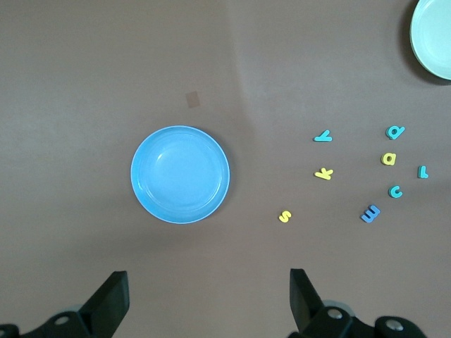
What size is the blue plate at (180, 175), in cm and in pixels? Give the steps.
Physical size: about 19.9 cm
Edge pixels: (145, 139), (215, 210)
Size in pixels = sqrt((215 - 145)^2 + (210 - 139)^2) = 100 px
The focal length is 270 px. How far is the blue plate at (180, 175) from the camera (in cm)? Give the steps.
Distance = focal length * physical size / size in pixels = 270 * 19.9 / 100 = 53.7 cm
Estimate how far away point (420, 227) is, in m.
0.580
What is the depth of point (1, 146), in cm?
56.1
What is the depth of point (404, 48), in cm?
53.3
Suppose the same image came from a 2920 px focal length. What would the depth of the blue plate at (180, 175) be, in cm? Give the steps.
Distance = focal length * physical size / size in pixels = 2920 * 19.9 / 100 = 581.1 cm
